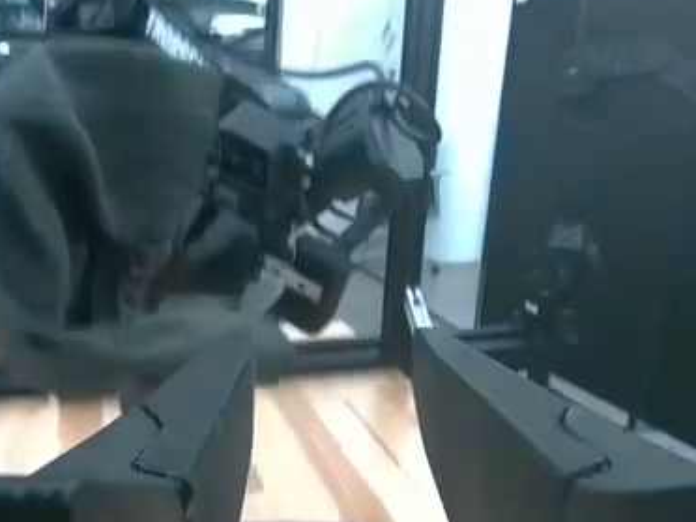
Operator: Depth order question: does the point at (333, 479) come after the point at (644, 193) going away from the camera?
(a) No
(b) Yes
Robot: a
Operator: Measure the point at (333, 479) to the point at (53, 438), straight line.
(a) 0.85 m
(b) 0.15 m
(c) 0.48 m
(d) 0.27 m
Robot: d
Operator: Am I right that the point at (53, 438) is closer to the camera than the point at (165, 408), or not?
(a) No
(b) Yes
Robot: a
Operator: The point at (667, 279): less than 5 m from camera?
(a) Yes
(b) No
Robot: a
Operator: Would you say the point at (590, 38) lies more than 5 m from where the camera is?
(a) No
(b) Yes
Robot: a
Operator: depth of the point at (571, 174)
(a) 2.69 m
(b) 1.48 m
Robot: a
